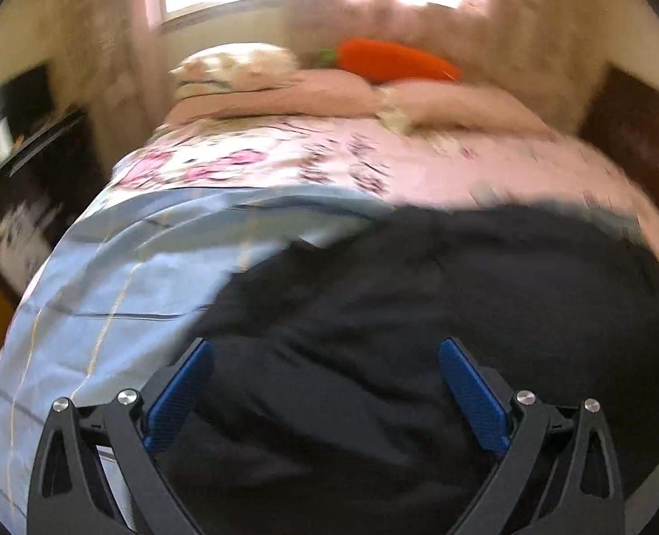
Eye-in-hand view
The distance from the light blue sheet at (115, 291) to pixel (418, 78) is 101.8 centimetres.
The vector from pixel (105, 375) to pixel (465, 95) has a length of 98.8 centimetres.
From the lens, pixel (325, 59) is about 78.0 centimetres away.
